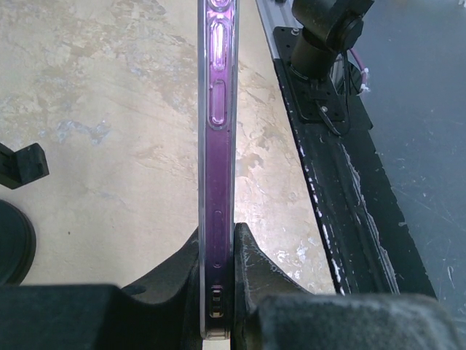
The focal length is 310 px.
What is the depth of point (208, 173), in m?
0.090
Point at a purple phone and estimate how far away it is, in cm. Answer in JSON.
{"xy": [218, 131], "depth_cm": 8.7}
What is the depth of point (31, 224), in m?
0.300
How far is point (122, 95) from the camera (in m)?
0.401
